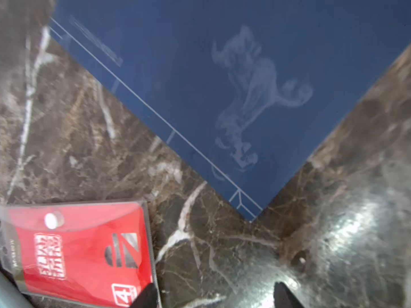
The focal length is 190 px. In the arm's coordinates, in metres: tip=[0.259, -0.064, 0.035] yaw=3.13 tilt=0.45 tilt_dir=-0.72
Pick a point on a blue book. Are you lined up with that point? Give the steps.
Blue book: pixel (209, 74)
Where the gripper would land: (225, 249)
Offset right in the picture ≈ -0.011 m
Offset up in the picture ≈ 0.097 m
Picture right, in the arm's axes = (cos(yaw), sin(yaw)) = (cos(3.13), sin(3.13)) = (-1.000, 0.012)
Picture up, in the arm's axes = (-sin(yaw), cos(yaw)) = (-0.012, -1.000)
Move = offset right * picture right + offset up * picture up = -0.011 * (-1.000, 0.012) + 0.097 * (-0.012, -1.000) = (0.010, -0.097) m
Target = tip + move = (0.259, -0.064) + (0.010, -0.097) = (0.269, -0.161) m
Length of the move = sqrt(0.010^2 + (-0.097)^2) = 0.098 m
Lined up (within 0.02 m)? 0.098 >= 0.02, so no
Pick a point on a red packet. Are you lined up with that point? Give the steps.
Red packet: pixel (75, 254)
Where the gripper would land: (225, 249)
Offset right in the picture ≈ -0.120 m
Offset up in the picture ≈ -0.021 m
Picture right, in the arm's axes = (cos(yaw), sin(yaw)) = (cos(3.13), sin(3.13)) = (-1.000, 0.012)
Picture up, in the arm's axes = (-sin(yaw), cos(yaw)) = (-0.012, -1.000)
Move = offset right * picture right + offset up * picture up = -0.120 * (-1.000, 0.012) + (-0.021) * (-0.012, -1.000) = (0.120, 0.020) m
Target = tip + move = (0.259, -0.064) + (0.120, 0.020) = (0.379, -0.044) m
Length of the move = sqrt(0.120^2 + 0.020^2) = 0.122 m
Lined up (within 0.02 m)? 0.122 >= 0.02, so no
